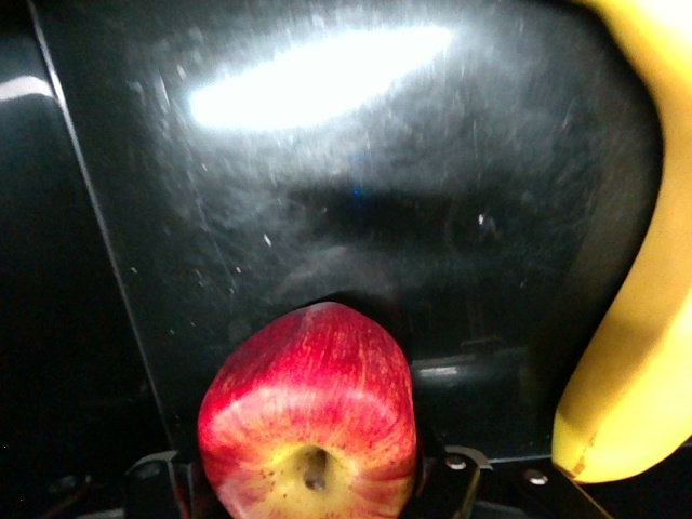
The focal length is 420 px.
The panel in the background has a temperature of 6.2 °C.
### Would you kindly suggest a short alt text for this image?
Red apple and banana on glossy black

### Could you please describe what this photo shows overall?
A red apple with yellow patches sits at the bottom of the view, near dark gripper parts, and a yellow banana curves along the right side. Behind them is a glossy black surface with scuffs and a bright reflection near the top.

### Camera-to-apple at pixel (308, 428) range, in centimeters?
about 11.3 centimetres

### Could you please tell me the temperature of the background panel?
The background panel's temperature is 6.2 °C.

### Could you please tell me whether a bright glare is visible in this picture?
Yes, a bright white glare is visible near the top.

